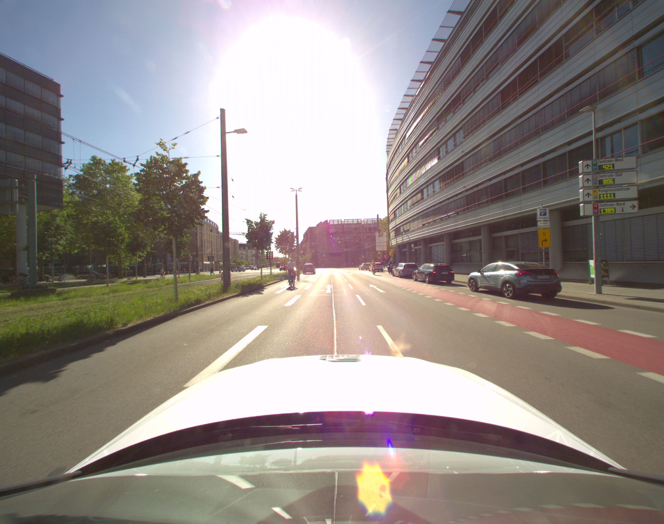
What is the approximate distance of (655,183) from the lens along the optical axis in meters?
10.5

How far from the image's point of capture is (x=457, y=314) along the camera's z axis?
23.4ft

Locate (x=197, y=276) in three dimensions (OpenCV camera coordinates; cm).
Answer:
(-2148, 238, 3836)

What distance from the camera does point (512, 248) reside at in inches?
762

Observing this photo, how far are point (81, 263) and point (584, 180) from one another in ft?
356

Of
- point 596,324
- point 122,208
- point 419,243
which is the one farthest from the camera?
point 122,208

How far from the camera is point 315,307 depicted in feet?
28.4

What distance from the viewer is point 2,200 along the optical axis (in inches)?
630

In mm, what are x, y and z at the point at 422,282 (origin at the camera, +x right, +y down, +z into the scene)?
(6376, 1640, 18532)

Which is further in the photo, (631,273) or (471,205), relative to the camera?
(471,205)

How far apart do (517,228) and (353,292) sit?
14.6 meters

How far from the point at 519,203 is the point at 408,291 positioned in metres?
11.1

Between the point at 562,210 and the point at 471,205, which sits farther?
the point at 471,205

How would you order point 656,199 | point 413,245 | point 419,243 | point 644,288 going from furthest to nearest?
point 413,245 > point 419,243 > point 656,199 > point 644,288

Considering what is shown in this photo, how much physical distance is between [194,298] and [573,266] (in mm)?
20275

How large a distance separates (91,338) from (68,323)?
86.5 inches

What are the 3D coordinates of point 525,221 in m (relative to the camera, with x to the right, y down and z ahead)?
(13.86, -2.86, 18.25)

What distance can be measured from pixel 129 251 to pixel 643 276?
53.1 m

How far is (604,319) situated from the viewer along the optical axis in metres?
6.30

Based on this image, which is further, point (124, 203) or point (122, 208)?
point (122, 208)

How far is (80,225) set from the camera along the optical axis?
38.4 metres

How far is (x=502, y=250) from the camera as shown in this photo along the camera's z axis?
67.1 feet

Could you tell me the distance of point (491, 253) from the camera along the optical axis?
841 inches
